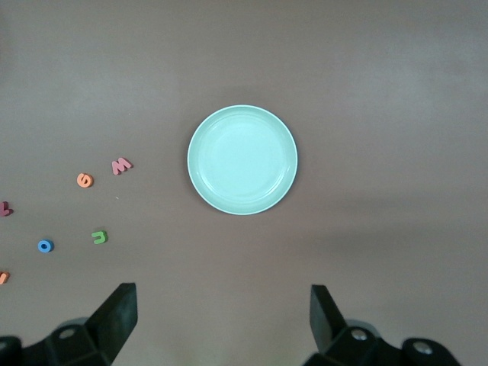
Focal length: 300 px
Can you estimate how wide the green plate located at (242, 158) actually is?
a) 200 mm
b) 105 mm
a
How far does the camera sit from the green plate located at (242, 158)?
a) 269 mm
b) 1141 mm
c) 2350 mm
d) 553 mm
d
